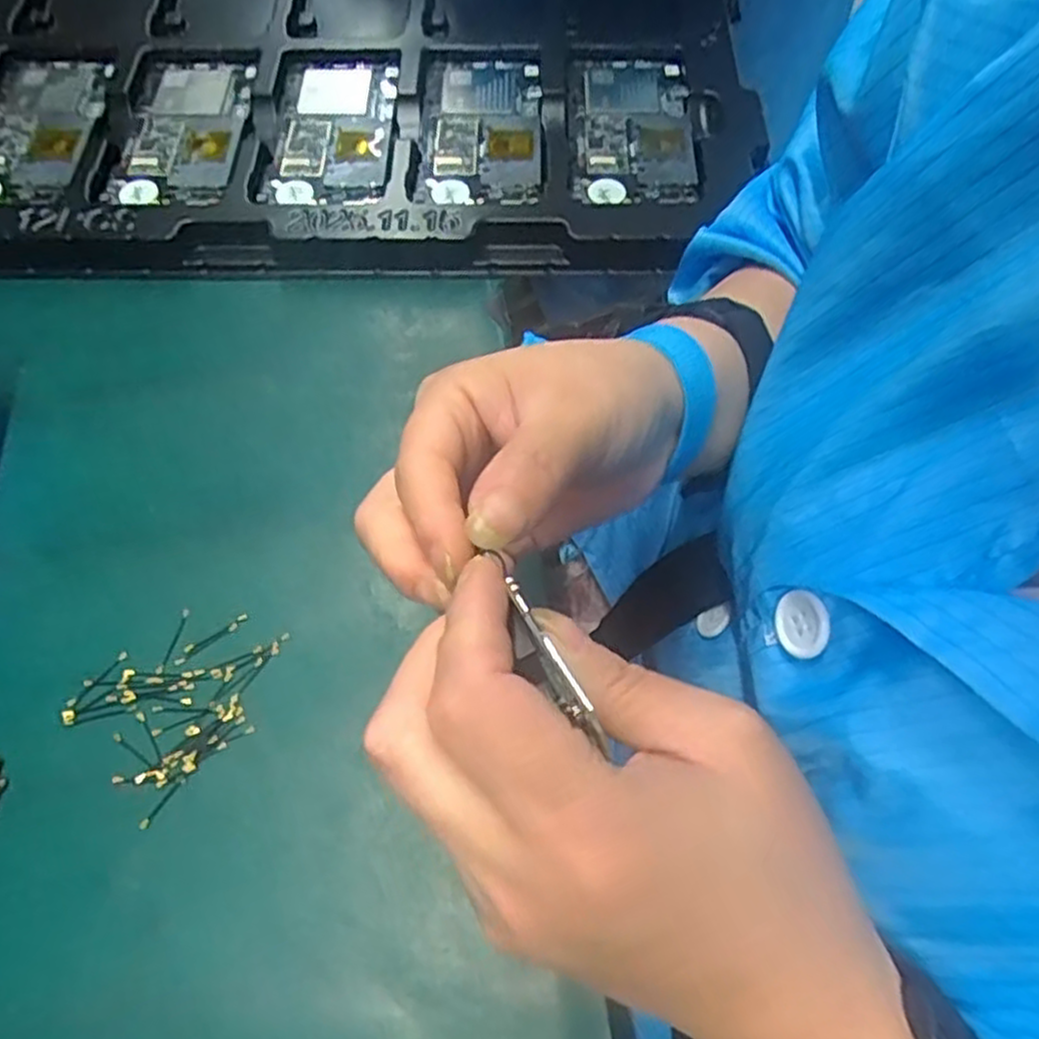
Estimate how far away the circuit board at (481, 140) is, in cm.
42.2
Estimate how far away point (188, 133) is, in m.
0.41
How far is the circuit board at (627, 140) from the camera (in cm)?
42.1
